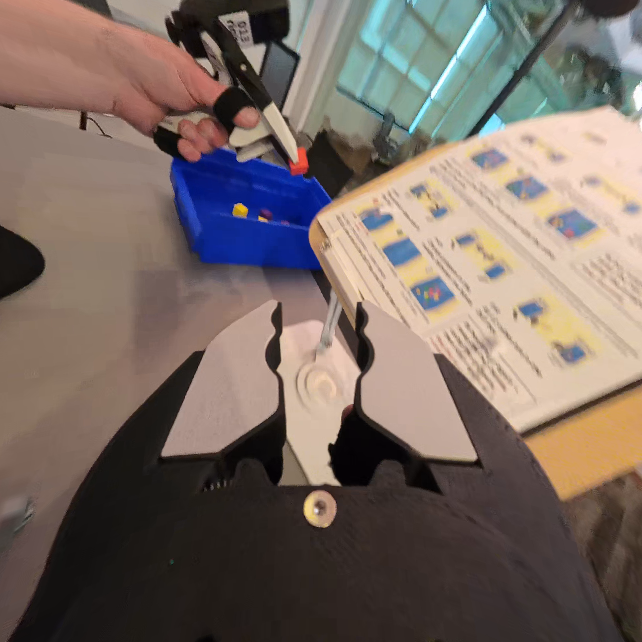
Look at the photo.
[request] Let me know the depth of the instruction board at (504, 260).
A. 0.412 m
B. 0.252 m
[reply] B.
[request] How far is the source box at (243, 239) from me, looking through this camera?
A. 0.108 m
B. 0.423 m
C. 0.214 m
D. 0.055 m
[reply] B.
[request] how far the point at (235, 352) from the source box at (243, 239)
A. 0.184 m
B. 0.371 m
[reply] B.
[request] Estimate depth: the point at (302, 60).
A. 2.301 m
B. 4.197 m
[reply] B.
[request] Say whether the point at (535, 92) is located less than 9 m from the camera that shot this.
A. No
B. Yes
[reply] B.
[request] The point at (600, 6) — depth?
A. 1.111 m
B. 0.524 m
[reply] A.
[request] Is the point at (235, 352) more in the foreground than the point at (638, 204)?
A. No
B. Yes
[reply] B.
